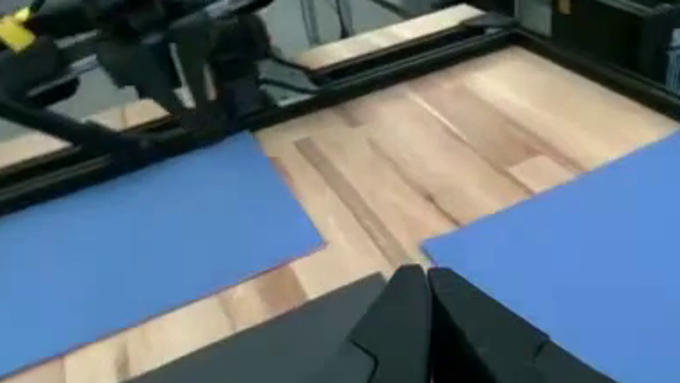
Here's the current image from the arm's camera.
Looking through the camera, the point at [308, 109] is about 682 millimetres away.
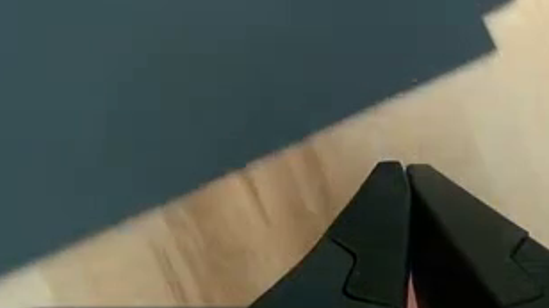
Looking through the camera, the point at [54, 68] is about 121 millimetres away.
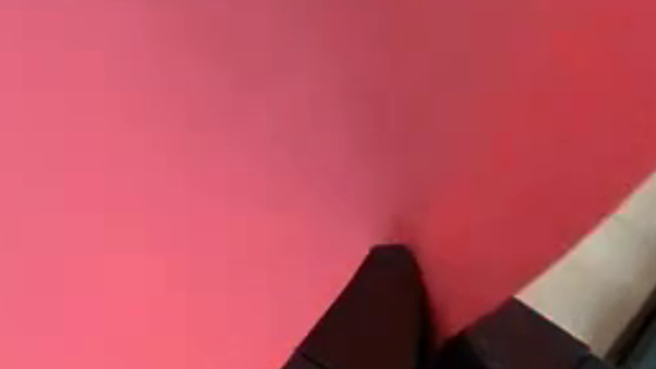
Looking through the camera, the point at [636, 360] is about 268 millimetres away.
